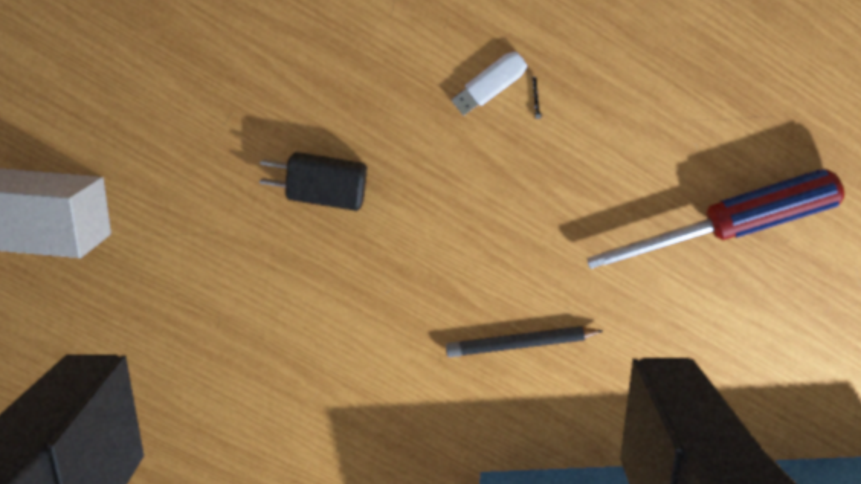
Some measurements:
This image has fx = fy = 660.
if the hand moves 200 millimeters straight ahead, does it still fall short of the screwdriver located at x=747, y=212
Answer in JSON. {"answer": true}
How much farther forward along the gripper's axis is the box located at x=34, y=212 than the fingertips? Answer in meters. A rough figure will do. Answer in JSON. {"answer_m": 0.28}
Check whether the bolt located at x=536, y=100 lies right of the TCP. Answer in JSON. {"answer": true}
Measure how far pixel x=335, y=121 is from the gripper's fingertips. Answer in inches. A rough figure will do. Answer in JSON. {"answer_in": 12}
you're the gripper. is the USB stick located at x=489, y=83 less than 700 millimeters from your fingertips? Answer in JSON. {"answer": true}
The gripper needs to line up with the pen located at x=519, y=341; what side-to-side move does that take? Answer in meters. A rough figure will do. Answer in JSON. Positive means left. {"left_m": -0.06}
